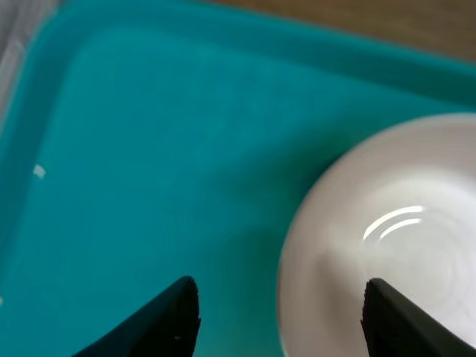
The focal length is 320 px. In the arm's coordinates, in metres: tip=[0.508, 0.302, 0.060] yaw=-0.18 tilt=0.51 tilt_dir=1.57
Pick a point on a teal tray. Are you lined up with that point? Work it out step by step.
Teal tray: at (193, 104)
Spot straight below the gripper: (292, 258)
Error right in the picture ≈ -0.052 m
Error up in the picture ≈ 0.078 m
Picture right, in the arm's axes = (cos(yaw), sin(yaw)) = (cos(-0.18), sin(-0.18)) = (0.984, -0.179)
Picture up, in the arm's axes = (-sin(yaw), cos(yaw)) = (0.179, 0.984)
Move = error right · picture right + error up · picture up = -0.052 · (0.984, -0.179) + 0.078 · (0.179, 0.984) = (-0.037, 0.086) m
Target = tip + move = (0.508, 0.302) + (-0.037, 0.086) = (0.471, 0.388) m
Length of the move = √((-0.037)² + 0.086²) = 0.094 m
Lined up (within 0.02 m)? 0.094 ≥ 0.02, so no
